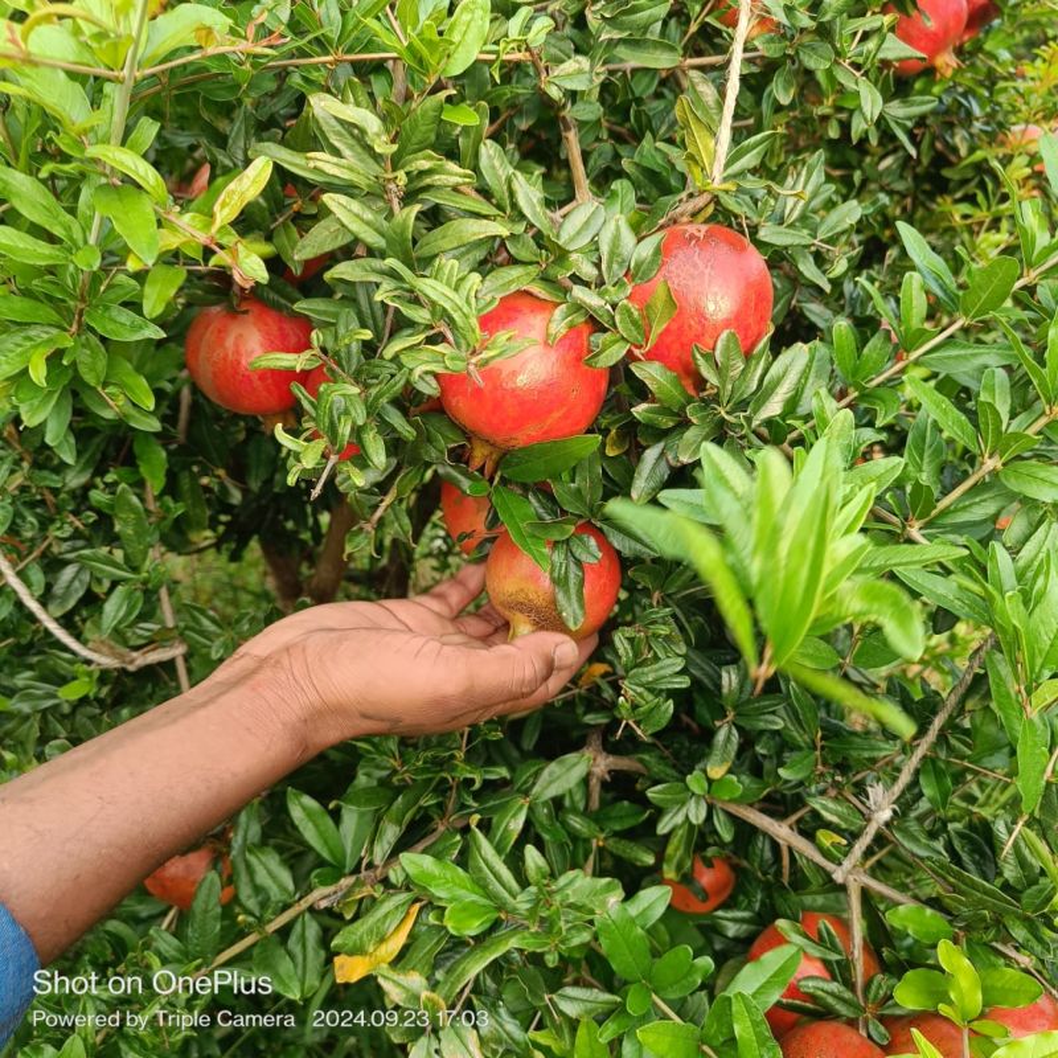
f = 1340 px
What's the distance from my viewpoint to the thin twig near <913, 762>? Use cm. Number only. 65.4
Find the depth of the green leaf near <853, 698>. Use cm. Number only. 43.7
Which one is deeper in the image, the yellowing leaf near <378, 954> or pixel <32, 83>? yellowing leaf near <378, 954>
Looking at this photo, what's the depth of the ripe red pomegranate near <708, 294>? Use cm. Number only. 65.1
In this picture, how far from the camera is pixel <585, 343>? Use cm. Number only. 64.8
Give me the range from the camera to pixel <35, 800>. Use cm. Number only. 64.0
